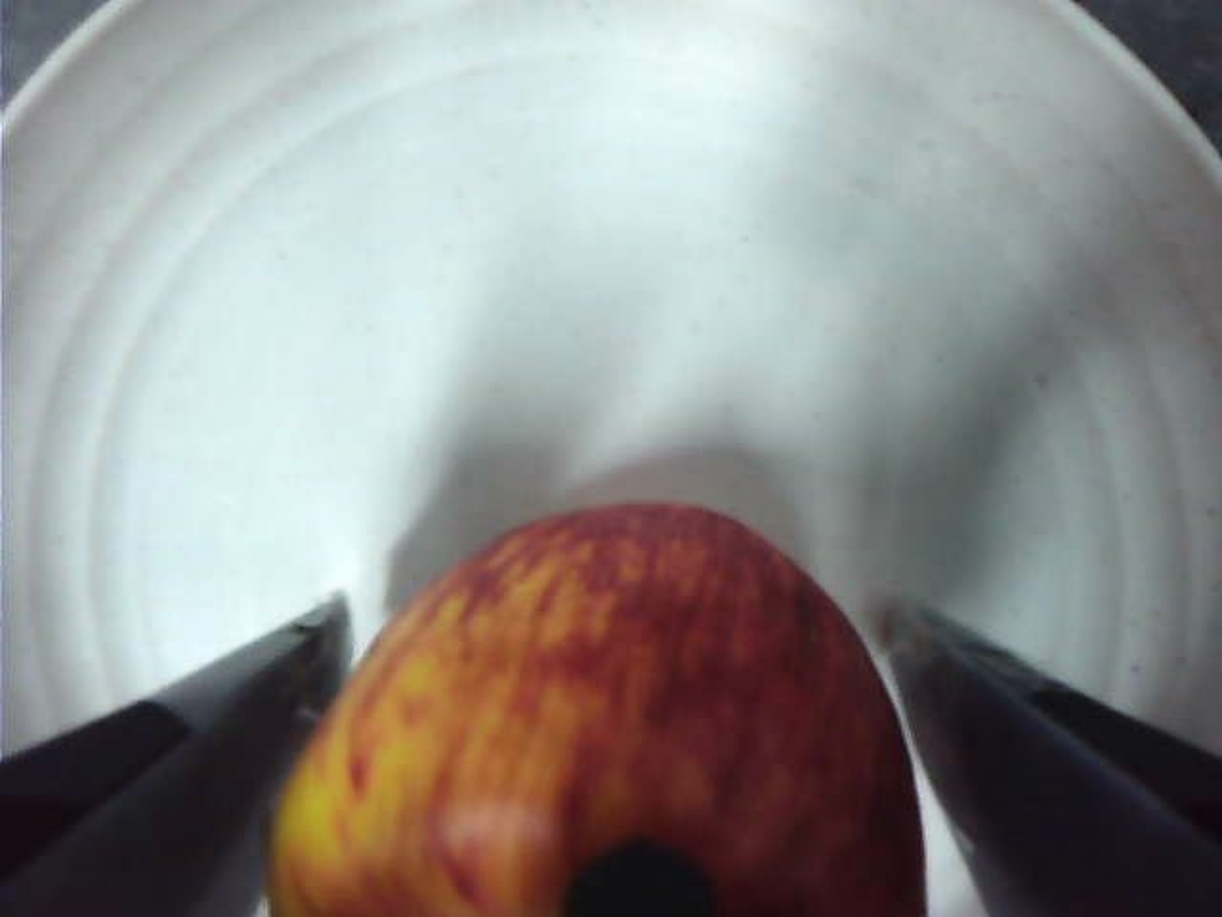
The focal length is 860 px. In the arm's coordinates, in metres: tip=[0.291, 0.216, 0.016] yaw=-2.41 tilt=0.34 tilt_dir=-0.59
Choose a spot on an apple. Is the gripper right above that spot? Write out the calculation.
Apple: at (611, 707)
Where the gripper would land: (625, 622)
Error right in the picture ≈ 0.003 m
Error up in the picture ≈ 0.006 m, after correcting for the viewing angle (in raw pixels, the point is below the landing spot)
Picture right, in the arm's axes = (cos(yaw), sin(yaw)) = (cos(-2.41), sin(-2.41)) = (-0.744, -0.668)
Picture up, in the arm's axes = (-sin(yaw), cos(yaw)) = (0.668, -0.744)
Move = error right × picture right + error up × picture up = 0.003 × (-0.744, -0.668) + 0.006 × (0.668, -0.744) = (0.002, -0.006) m
Goal = tip + move = (0.291, 0.216) + (0.002, -0.006) = (0.293, 0.210) m
Distance to move = √(0.002² + (-0.006)²) = 0.006 m
Lined up (within 0.02 m)? 0.006 < 0.02, so yes
